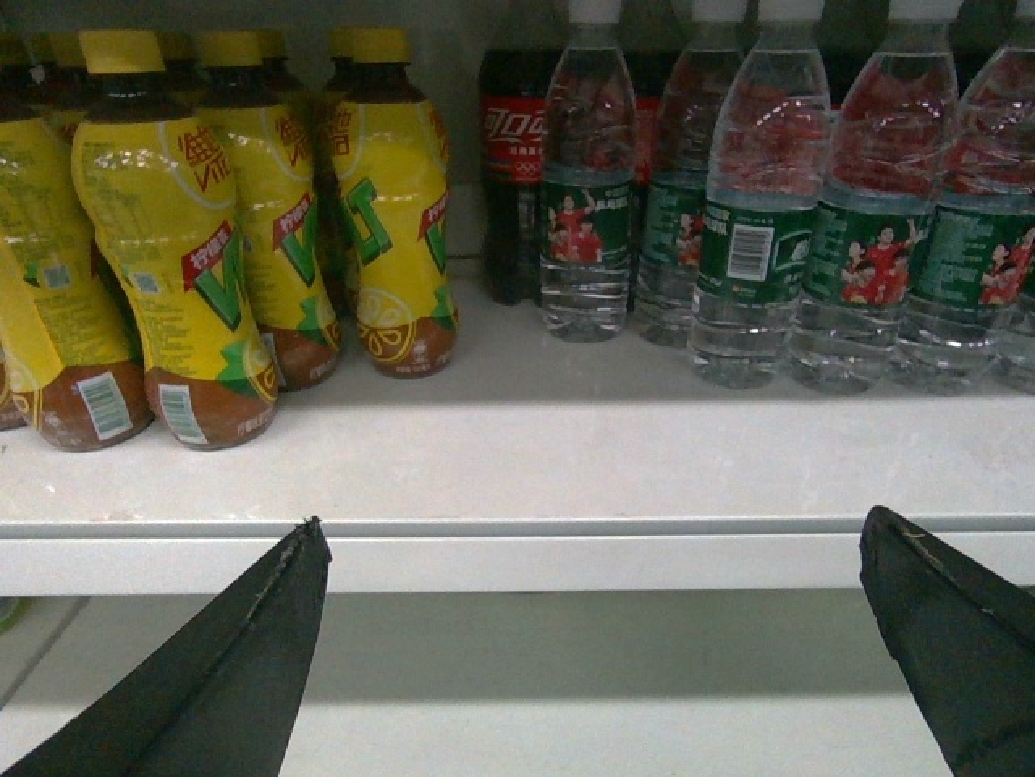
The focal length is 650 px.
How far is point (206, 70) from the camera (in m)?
0.336
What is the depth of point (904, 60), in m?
0.329
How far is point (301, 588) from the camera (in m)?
0.089
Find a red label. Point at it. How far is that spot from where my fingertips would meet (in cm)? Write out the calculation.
Where the fingertips would meet: at (588, 555), depth ~ 10.0 cm
Red label: at (511, 120), depth ~ 45.5 cm
Ahead = object depth - fingertip depth = 45.5 - 10.0 = 35.5 cm
Right of the fingertips ~ -2.3 cm
Down from the fingertips ~ -22.7 cm
Distance = sqrt(ahead**2 + right**2 + down**2) = sqrt(35.5**2 + (-2.3)**2 + (-22.7)**2) = 42.2 cm
